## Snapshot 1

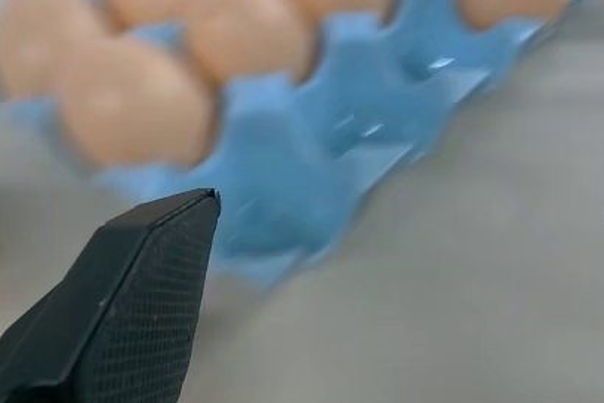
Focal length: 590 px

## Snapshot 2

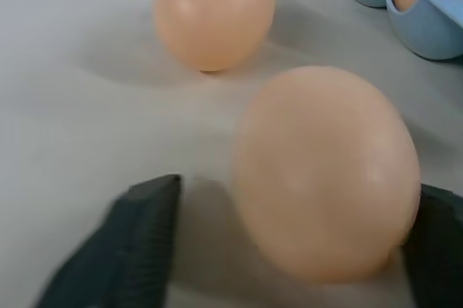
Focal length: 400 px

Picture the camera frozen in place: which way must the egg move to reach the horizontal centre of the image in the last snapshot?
Left
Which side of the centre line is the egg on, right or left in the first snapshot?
Left
